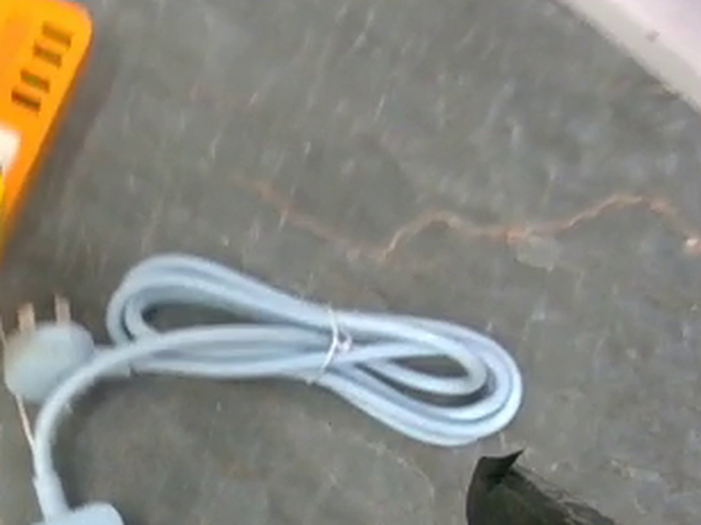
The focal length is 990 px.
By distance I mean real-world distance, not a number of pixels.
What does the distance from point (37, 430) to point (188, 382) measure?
0.234ft

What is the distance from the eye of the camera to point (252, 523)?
406mm

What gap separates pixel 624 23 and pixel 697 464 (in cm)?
22.0

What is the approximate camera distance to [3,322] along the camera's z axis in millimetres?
392

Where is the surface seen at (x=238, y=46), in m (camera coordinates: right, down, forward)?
(-0.052, -0.097, 0.459)

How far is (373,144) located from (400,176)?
0.019m

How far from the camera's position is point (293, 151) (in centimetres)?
45.5

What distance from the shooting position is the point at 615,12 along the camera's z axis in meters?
0.534

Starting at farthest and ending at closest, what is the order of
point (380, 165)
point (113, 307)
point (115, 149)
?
1. point (380, 165)
2. point (115, 149)
3. point (113, 307)

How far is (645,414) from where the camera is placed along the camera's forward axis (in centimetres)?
48.2

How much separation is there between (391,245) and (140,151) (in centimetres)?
12.1

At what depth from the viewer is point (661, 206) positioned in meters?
0.514

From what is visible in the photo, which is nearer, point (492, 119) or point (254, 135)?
point (254, 135)

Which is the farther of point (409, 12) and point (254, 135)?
point (409, 12)

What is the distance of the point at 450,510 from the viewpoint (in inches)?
17.23

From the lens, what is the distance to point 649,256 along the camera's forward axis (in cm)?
50.4

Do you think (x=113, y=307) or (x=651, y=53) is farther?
(x=651, y=53)

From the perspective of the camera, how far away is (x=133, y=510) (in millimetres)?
390

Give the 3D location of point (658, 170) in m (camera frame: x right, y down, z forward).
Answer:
(0.148, -0.043, 0.519)

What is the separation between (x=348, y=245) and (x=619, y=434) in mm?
155

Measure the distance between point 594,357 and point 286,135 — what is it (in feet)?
0.580

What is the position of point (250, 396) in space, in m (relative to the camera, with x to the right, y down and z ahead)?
(-0.044, 0.057, 0.419)

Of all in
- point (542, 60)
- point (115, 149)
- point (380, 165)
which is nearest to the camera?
point (115, 149)
